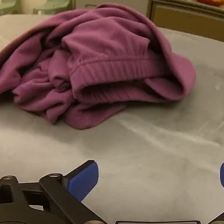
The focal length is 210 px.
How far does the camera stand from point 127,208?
153 mm

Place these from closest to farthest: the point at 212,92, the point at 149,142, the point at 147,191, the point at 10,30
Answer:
the point at 147,191, the point at 149,142, the point at 212,92, the point at 10,30

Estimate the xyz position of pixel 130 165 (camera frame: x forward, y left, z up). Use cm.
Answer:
(18.7, -1.5, -4.8)

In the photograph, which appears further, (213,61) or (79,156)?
(213,61)

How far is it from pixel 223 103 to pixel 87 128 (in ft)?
0.59

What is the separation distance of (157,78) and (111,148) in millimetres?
94

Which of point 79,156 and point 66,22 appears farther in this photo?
point 66,22

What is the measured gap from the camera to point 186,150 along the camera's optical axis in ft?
0.66

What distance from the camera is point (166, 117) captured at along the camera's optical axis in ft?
0.79

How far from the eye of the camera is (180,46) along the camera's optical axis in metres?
0.42

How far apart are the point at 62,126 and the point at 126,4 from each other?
1.35 metres

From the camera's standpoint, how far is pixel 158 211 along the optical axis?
15.0 centimetres

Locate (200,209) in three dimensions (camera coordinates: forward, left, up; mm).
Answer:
(148, -67, -78)

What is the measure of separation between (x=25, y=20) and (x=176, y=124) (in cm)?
60.8

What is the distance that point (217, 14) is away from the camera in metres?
1.15

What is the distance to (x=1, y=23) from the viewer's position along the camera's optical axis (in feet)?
2.02

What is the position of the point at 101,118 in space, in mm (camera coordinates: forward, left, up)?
(232, 11, -7)

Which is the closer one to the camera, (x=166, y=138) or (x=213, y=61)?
(x=166, y=138)

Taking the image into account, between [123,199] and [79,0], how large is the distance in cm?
159.9

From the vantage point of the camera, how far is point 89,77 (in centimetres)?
19.5

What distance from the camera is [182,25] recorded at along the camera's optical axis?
1264mm

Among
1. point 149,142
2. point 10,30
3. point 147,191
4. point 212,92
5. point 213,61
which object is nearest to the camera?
point 147,191

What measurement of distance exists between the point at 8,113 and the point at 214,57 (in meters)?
0.38
